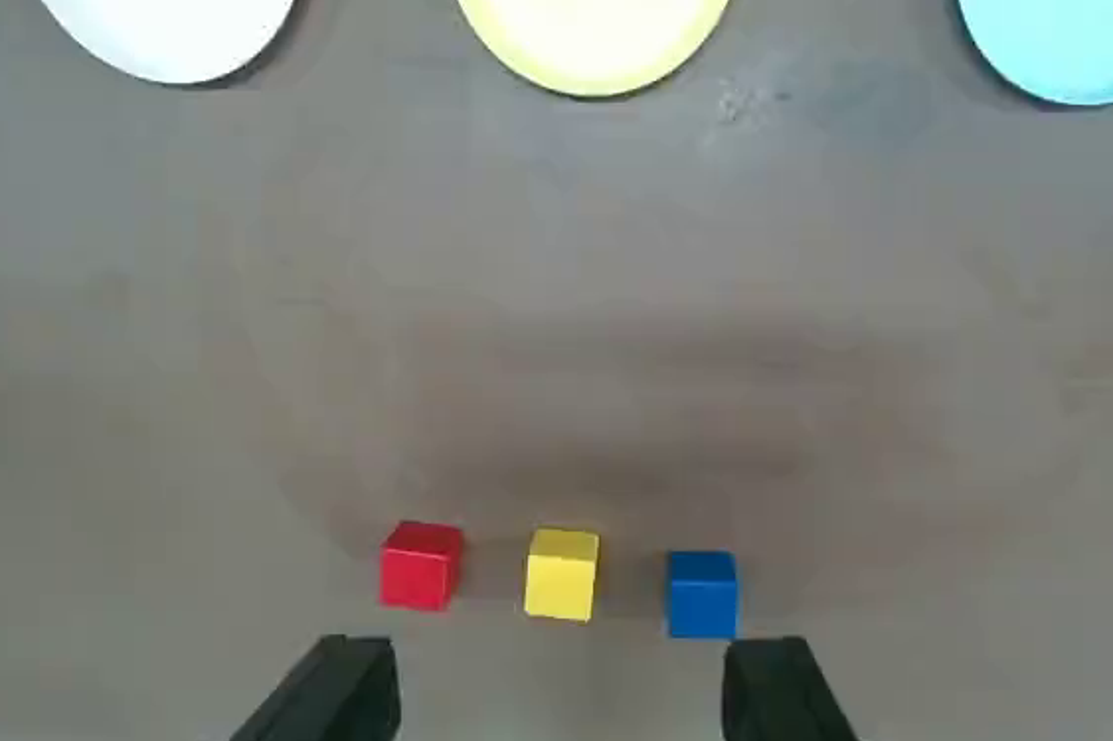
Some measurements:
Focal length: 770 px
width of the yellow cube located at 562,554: 5 centimeters
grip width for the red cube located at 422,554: 6 centimeters
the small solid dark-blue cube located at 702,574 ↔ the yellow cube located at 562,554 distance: 11 centimeters
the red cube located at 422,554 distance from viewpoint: 55 centimeters
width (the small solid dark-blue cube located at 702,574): 5 centimeters
